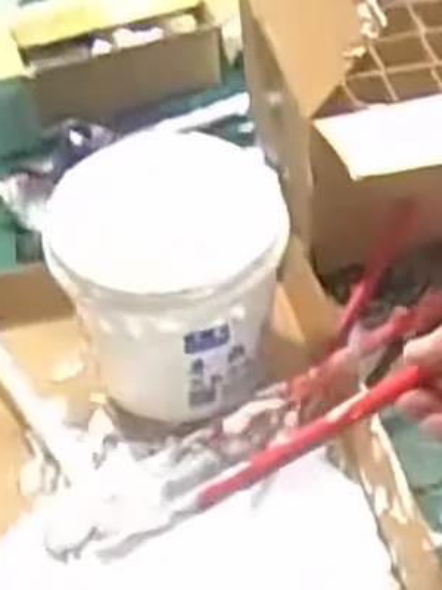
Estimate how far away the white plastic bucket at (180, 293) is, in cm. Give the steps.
Endpoints: (167, 132), (167, 423)
Actual size ≈ 16.2 cm
Size in the image = 423 − 132 = 291 px
Focal length ≈ 1110 px
Depth = focal length × actual size ÷ size in the image = 1110 × 16.2 ÷ 291 = 61.8 cm
